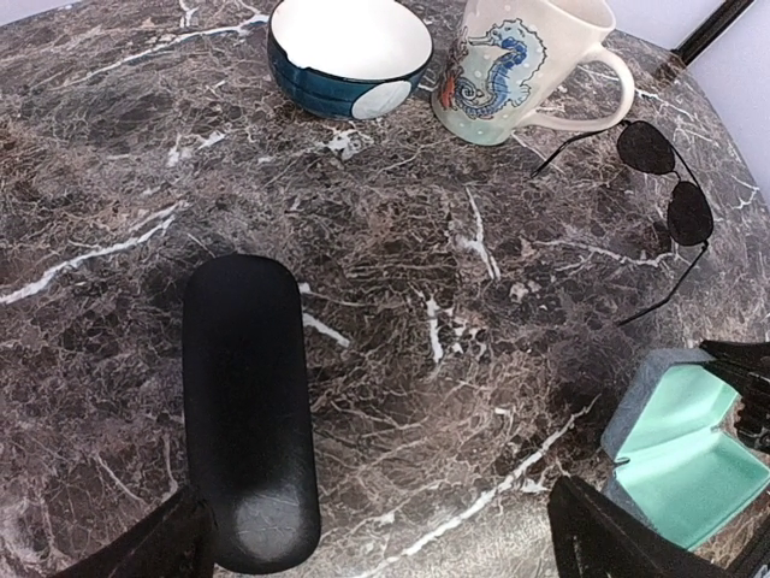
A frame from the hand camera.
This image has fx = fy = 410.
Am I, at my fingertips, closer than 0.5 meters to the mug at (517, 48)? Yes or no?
yes

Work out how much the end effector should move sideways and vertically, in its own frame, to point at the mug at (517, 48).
right by 0.083 meters, up by 0.135 meters

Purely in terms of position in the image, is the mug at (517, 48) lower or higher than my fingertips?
higher

